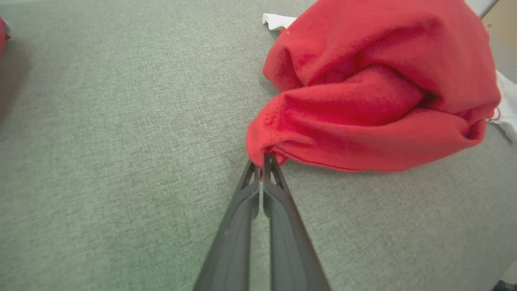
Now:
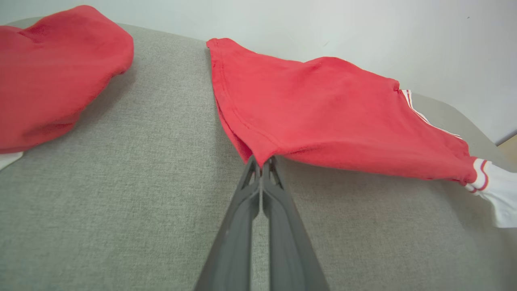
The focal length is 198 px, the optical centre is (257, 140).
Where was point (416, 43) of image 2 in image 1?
out of view
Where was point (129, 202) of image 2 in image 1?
[80, 237]
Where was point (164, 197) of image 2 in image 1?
[129, 210]
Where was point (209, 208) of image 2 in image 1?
[199, 200]
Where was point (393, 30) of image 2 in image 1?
out of view
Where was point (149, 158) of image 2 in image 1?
[86, 164]
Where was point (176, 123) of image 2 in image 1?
[110, 103]
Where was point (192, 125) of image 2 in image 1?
[135, 98]
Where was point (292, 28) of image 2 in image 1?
out of view
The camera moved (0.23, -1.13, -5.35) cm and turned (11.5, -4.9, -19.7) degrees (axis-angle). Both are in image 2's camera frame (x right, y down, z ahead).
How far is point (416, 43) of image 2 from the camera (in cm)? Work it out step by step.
Same point in image 1: out of view, so can't triangulate
Depth ~ 56.2 cm
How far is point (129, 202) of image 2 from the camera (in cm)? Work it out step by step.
Same point in image 1: (80, 237)
Lens distortion: too large to triangulate
Depth ~ 14.7 cm
